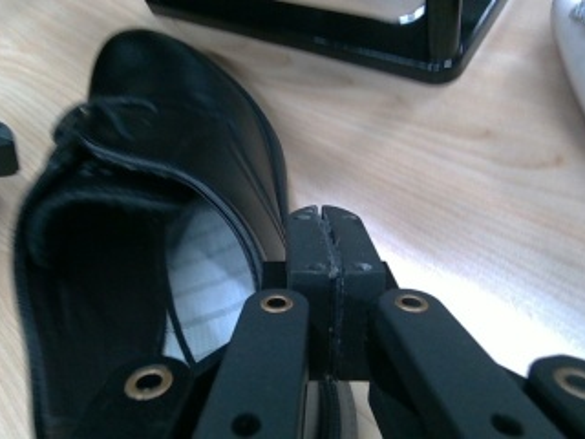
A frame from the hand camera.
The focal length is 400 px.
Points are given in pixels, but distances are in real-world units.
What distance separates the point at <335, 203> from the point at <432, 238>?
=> Approx. 5.1 centimeters.
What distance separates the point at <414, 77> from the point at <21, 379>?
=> Approx. 27.8 centimeters.
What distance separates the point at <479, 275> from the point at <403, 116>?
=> Approx. 9.4 centimeters.
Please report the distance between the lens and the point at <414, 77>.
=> Approx. 22.3 centimeters.
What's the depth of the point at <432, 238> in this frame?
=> Approx. 18.3 centimeters.
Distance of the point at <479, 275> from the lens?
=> Approx. 17.0 centimeters.
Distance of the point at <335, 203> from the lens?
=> Approx. 20.5 centimeters.
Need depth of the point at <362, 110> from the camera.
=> Approx. 22.6 centimeters.
